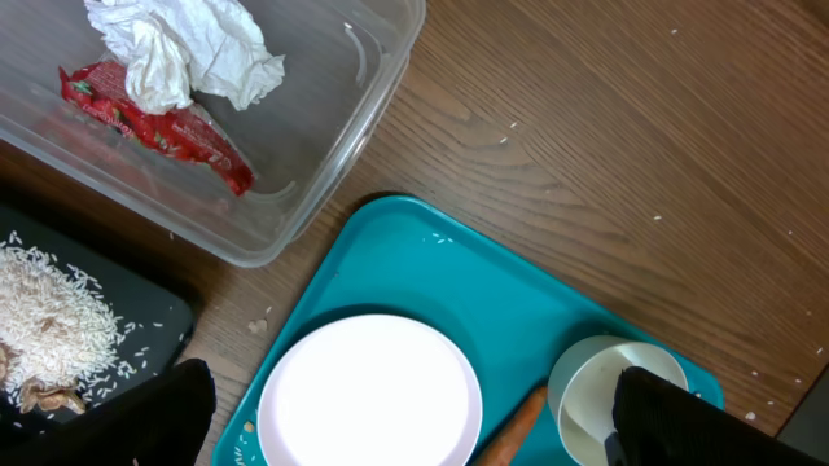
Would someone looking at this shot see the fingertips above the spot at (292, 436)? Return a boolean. True
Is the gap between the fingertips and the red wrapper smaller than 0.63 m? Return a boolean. True
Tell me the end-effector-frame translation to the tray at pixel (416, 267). Right: 0.001 m, then down: 0.110 m, then forward: 0.237 m
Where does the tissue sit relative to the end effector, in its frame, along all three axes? Left: 0.148 m, then up: 0.064 m, then forward: 0.224 m
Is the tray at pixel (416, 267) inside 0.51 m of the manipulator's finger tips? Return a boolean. True
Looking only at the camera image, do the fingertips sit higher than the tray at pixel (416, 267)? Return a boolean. False
